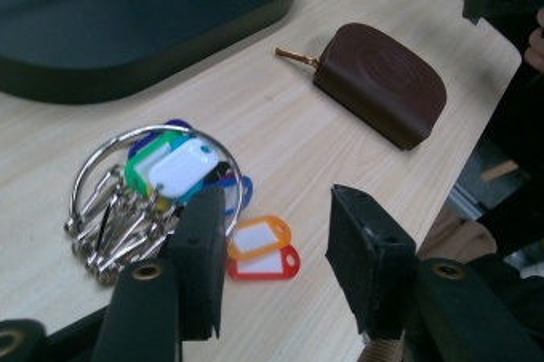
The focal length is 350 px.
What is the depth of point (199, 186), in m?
0.184
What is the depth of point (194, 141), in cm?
19.6
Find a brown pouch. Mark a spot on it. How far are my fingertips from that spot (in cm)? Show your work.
Where the fingertips would meet: pixel (276, 212), depth: about 11.2 cm
Brown pouch: pixel (373, 76), depth: about 26.6 cm
Ahead = object depth - fingertip depth = 26.6 - 11.2 = 15.4 cm
Right of the fingertips: about 9.0 cm
Down from the fingertips: about -9.5 cm
Total distance = sqrt(ahead^2 + right^2 + down^2) = sqrt(15.4^2 + 9.0^2 + (-9.5)^2) = 20.2 cm
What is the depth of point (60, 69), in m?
0.171
